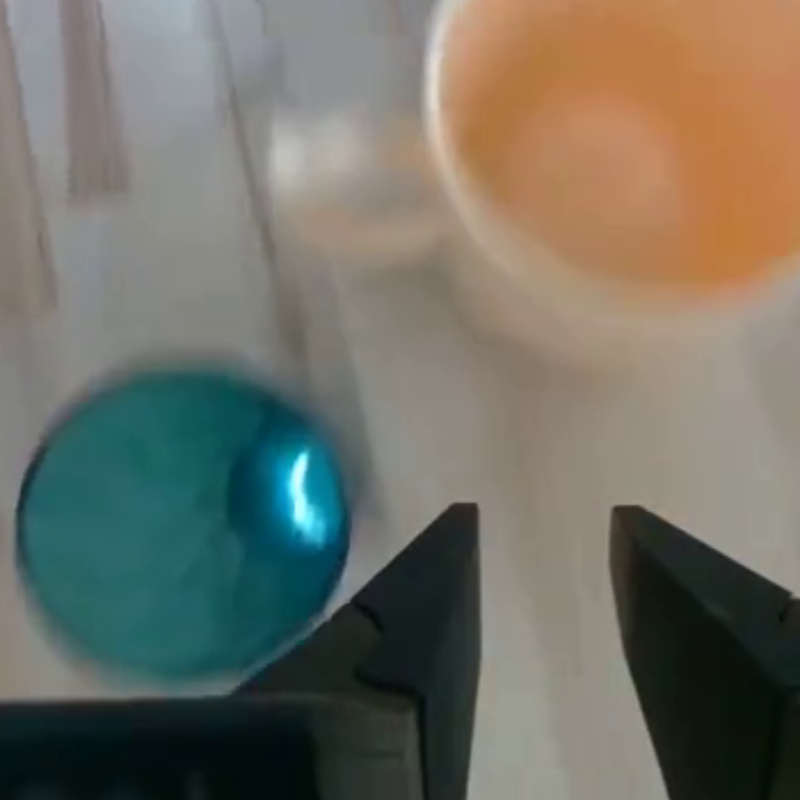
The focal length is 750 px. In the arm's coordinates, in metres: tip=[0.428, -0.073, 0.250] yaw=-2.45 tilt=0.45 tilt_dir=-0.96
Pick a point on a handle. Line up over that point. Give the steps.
Handle: pixel (350, 179)
Spot straight below the gripper: (513, 507)
Gap right in the picture ≈ -0.049 m
Gap up in the picture ≈ 0.098 m
Picture right, in the arm's axes = (cos(yaw), sin(yaw)) = (cos(-2.45), sin(-2.45)) = (-0.770, -0.638)
Picture up, in the arm's axes = (-sin(yaw), cos(yaw)) = (0.638, -0.770)
Move = gap right × picture right + gap up × picture up = -0.049 × (-0.770, -0.638) + 0.098 × (0.638, -0.770) = (0.100, -0.044) m
Goal = tip + move = (0.428, -0.073) + (0.100, -0.044) = (0.528, -0.117) m
Distance to move = √(0.100² + (-0.044)²) = 0.109 m
Lined up already (within 0.02 m)? 0.109 ≥ 0.02, so no
